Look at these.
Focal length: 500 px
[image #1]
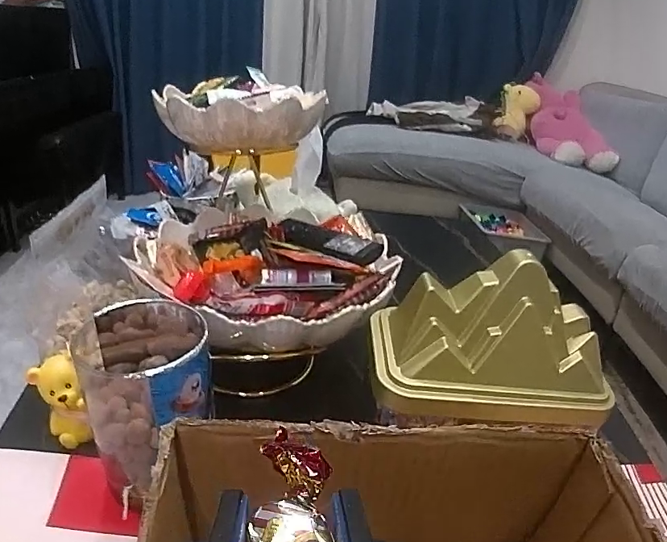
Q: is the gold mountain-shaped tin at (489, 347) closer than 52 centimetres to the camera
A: yes
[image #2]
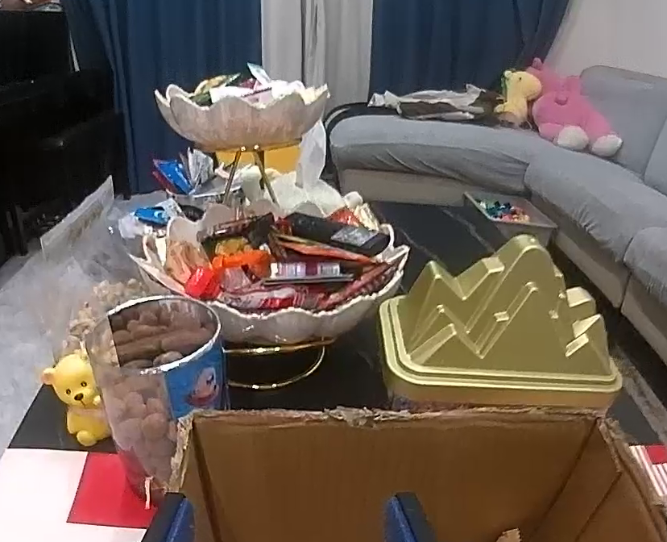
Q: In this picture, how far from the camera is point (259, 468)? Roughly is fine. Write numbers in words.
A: twenty-five centimetres
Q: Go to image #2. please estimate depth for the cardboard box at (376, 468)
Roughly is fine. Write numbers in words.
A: twenty-five centimetres
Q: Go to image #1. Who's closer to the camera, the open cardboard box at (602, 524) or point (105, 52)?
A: the open cardboard box at (602, 524)
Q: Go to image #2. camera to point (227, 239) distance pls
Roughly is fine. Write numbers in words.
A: fifty-seven centimetres
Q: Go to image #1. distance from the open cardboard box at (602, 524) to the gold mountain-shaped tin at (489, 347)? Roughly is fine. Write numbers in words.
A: sixteen centimetres
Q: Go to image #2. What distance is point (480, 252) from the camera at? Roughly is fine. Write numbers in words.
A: eighty-five centimetres
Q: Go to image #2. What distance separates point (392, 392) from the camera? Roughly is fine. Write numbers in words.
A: thirty-six centimetres
